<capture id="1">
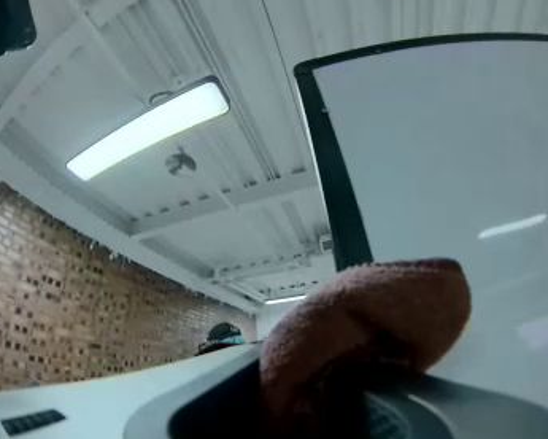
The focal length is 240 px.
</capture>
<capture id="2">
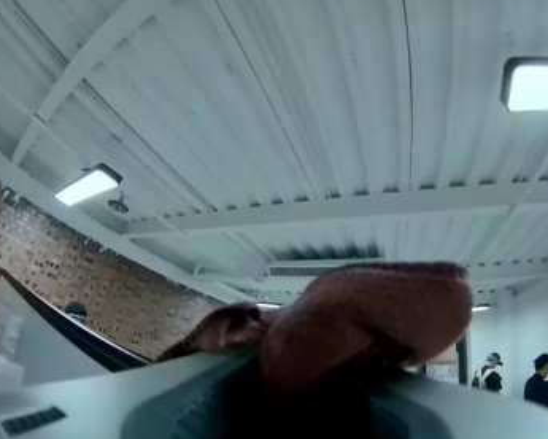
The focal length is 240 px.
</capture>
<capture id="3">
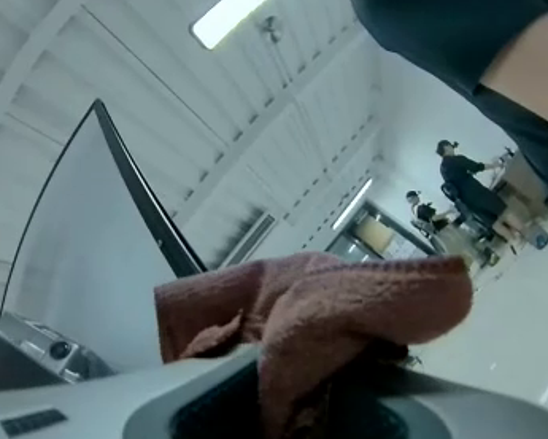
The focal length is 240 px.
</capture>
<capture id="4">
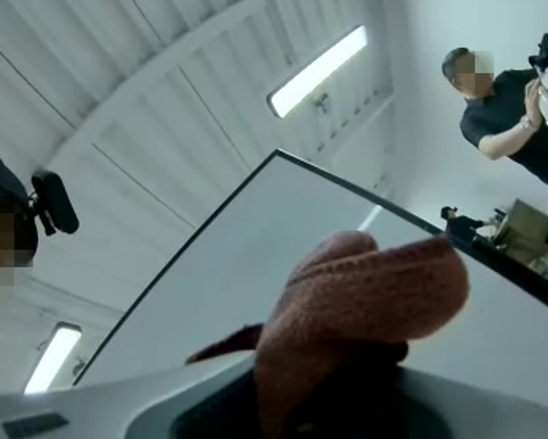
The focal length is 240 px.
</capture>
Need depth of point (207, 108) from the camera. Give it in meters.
1.72 m
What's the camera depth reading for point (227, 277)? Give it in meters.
0.61 m
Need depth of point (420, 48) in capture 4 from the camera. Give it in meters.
2.05 m
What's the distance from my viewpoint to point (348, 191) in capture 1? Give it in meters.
0.16 m
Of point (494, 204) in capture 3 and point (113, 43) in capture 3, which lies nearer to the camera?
point (113, 43) in capture 3
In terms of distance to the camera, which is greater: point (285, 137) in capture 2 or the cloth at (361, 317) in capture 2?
point (285, 137) in capture 2
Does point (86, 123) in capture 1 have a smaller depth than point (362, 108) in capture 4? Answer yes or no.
yes
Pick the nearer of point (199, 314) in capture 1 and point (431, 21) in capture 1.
point (431, 21) in capture 1
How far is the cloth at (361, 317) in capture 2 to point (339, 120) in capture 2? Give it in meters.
1.42 m
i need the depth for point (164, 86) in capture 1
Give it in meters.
1.39 m
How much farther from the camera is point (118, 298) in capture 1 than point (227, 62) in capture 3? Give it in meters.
0.36 m
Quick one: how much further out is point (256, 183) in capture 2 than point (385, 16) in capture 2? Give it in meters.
1.20 m
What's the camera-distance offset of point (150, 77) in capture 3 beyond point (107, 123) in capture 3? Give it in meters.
1.10 m
